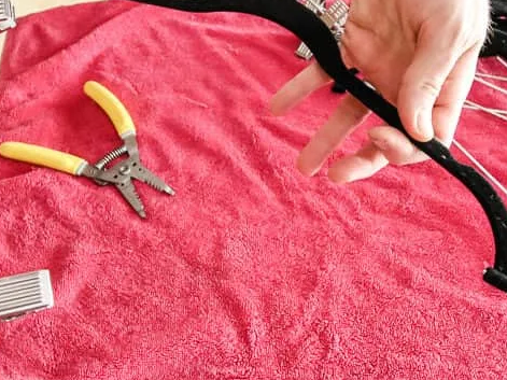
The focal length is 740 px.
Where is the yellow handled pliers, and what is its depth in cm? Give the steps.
Pixel: (101, 166)
Edge pixels: (4, 142), (171, 188)
Size in pixels = √((171 − 4)² + (188 − 142)²) = 173 px
True size ≈ 14.4 cm
Depth = focal length × true size / size in pixels = 740 × 14.4 / 173 = 61.6 cm
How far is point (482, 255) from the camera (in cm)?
56.5
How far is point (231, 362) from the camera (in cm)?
52.2
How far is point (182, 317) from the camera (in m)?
0.542
